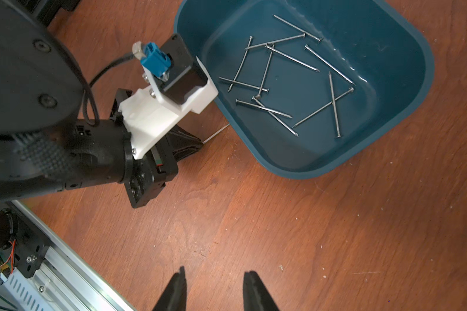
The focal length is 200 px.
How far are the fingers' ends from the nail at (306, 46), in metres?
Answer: 0.271 metres
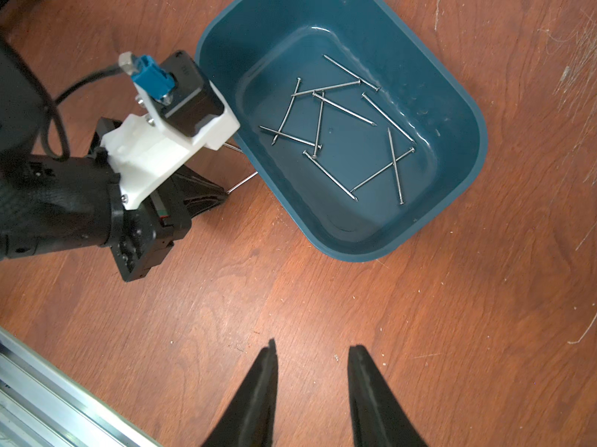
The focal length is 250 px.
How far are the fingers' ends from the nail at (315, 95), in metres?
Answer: 0.246 metres
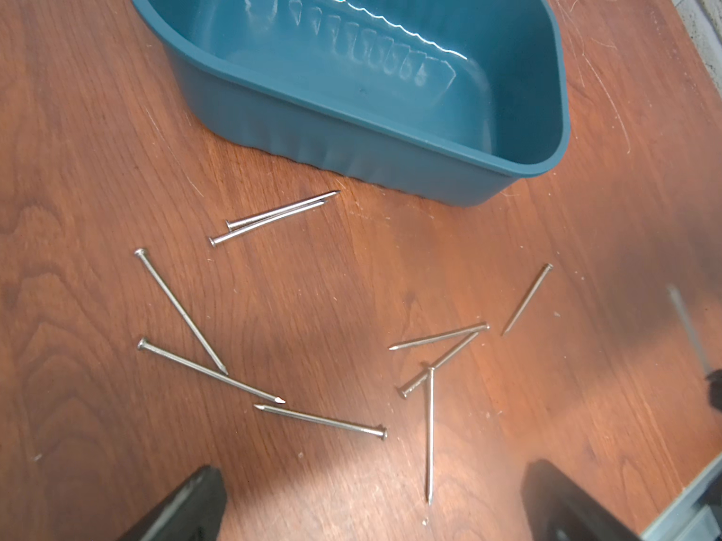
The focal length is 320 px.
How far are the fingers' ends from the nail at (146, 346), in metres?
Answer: 0.132 metres
